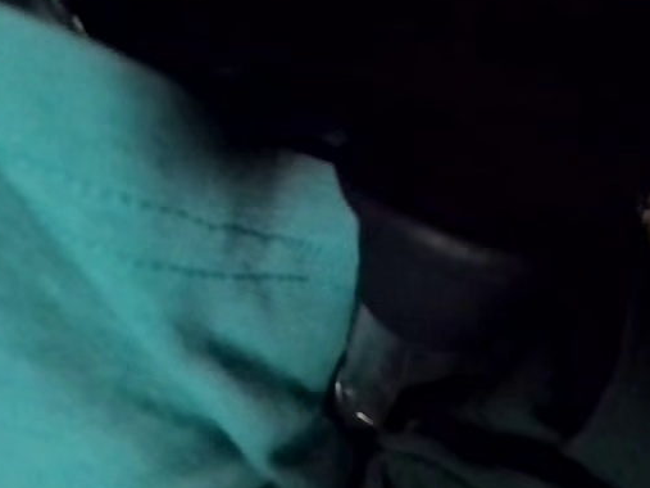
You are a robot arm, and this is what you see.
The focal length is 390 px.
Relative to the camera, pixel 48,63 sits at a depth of 4.5 cm.
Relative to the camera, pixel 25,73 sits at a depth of 4.5 cm.
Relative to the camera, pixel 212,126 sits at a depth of 5.5 cm.
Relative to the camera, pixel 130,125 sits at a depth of 5.0 cm.
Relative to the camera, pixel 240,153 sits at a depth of 5.6 cm.
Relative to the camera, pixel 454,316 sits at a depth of 6.1 cm.
